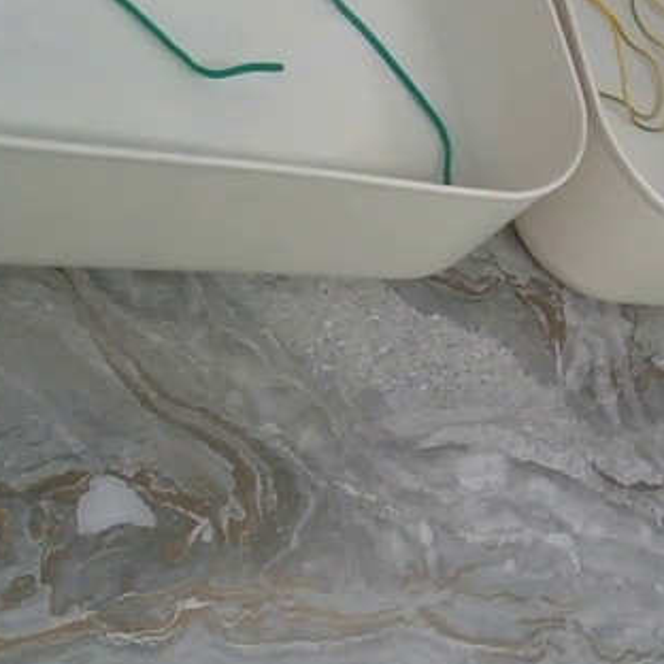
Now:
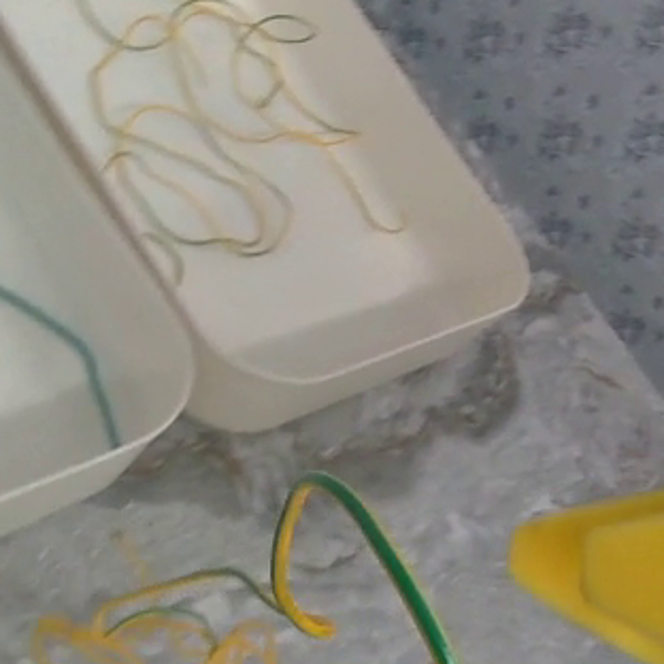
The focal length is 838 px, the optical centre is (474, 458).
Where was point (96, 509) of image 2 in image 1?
[400, 303]
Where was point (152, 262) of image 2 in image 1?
[571, 27]
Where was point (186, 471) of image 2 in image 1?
[507, 309]
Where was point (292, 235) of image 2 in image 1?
out of view
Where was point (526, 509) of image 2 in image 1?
out of view
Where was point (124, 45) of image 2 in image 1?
out of view
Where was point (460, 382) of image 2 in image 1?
out of view
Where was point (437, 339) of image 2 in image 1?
out of view
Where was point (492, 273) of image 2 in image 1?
out of view
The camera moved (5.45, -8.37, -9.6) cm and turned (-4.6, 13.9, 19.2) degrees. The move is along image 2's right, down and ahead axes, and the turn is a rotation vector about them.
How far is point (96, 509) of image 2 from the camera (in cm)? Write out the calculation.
Match in image 1: (400, 303)
Lens distortion: small
With the camera's turn undone = (400, 303) rotated by (4.6, -13.9, -19.2) degrees = (123, 293)
Parallax in y = 293 - 509 = -216 px
Pixels from centre = 293 - 458 = -165 px
Depth = (focal length * move down - pixels from centre * move ahead) / parallax = (838 * (-8.37) - (-165) * (-9.6)) / (-216) = (-7014.06 - 1584) / (-216) = -8598.06 / (-216) = 39.8 cm
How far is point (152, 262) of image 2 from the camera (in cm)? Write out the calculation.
Match in image 1: (571, 27)
Lens distortion: small
With the camera's turn undone = (571, 27) rotated by (4.6, -13.9, -19.2) degrees = (200, -46)
Parallax in y = -46 - 262 = -308 px
Pixels from centre = -46 - 458 = -504 px
Depth = (focal length * move down - pixels from centre * move ahead) / parallax = (838 * (-8.37) - (-504) * (-9.6)) / (-308) = (-7014.06 - 4838.4) / (-308) = -11852.46 / (-308) = 38.5 cm
